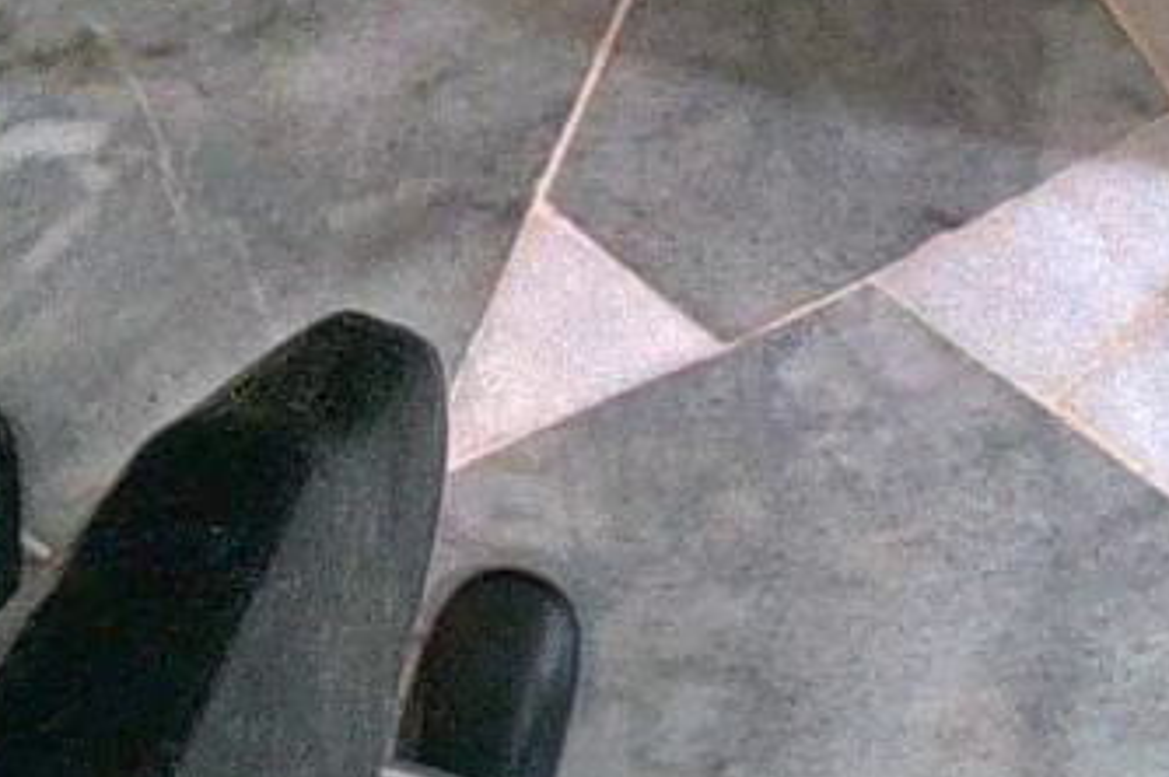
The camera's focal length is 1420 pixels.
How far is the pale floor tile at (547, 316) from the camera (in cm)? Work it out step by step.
Physical span ≈ 8.0 cm
Opposite edges: (516, 245), (587, 405)
Span in pixels = sqrt((587 - 516)^2 + (405 - 245)^2) = 175 px
Depth = focal length * physical span / span in pixels = 1420 * 8.0 / 175 = 64.9 cm
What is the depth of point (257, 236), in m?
0.64
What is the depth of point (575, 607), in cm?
63.8
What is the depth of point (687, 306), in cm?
64.7
